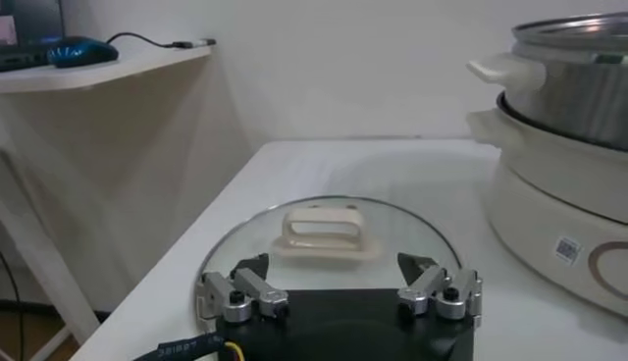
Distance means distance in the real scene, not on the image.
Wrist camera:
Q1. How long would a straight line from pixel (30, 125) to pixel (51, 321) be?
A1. 84.1 cm

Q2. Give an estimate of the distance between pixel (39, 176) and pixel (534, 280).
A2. 119.9 cm

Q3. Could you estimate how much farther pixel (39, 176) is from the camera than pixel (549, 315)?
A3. 65.1 cm

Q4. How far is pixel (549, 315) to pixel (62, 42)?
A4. 67.0 cm

